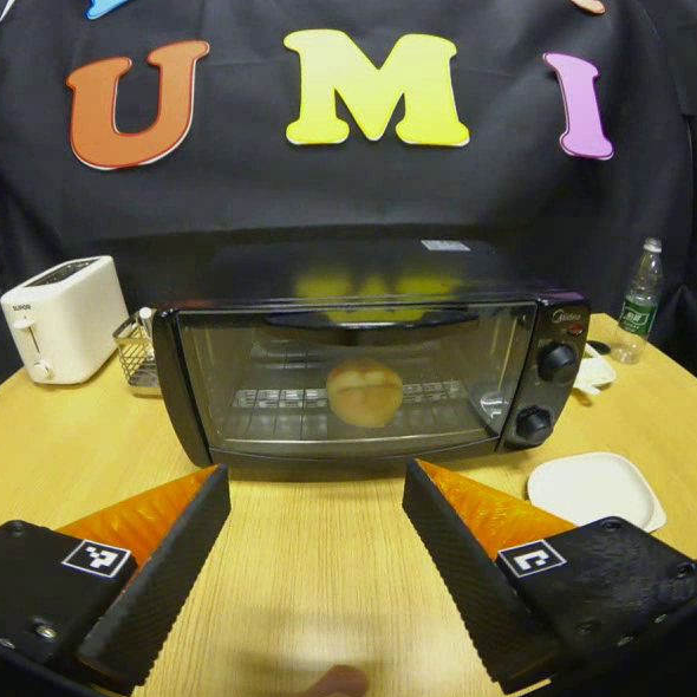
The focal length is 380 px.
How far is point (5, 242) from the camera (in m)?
0.604
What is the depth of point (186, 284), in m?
0.638
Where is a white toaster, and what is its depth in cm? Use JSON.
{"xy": [67, 310], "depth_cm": 41.0}
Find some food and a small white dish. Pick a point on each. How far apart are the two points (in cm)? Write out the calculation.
Food: pixel (360, 380), depth ~ 26.8 cm
Small white dish: pixel (587, 487), depth ~ 24.4 cm
Gap in the image plane ~ 24.8 cm
Depth gap = 26.8 - 24.4 = 2.4 cm
Total distance = sqrt(gap in the image plane**2 + depth gap**2) = sqrt(24.8**2 + 2.4**2) = 24.9 cm
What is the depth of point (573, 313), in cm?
22.9
